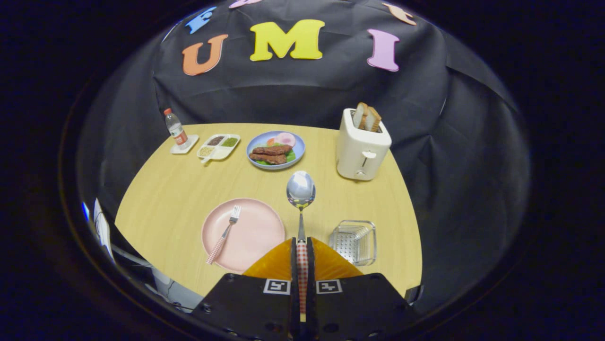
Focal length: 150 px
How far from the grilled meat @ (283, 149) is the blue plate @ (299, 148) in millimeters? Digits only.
66
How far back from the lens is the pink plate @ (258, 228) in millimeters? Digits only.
327
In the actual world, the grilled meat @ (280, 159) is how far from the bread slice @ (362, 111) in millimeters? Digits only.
296
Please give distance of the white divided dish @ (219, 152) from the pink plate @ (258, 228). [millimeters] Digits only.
361
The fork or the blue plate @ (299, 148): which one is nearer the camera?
fork
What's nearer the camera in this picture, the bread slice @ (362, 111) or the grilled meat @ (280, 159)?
bread slice
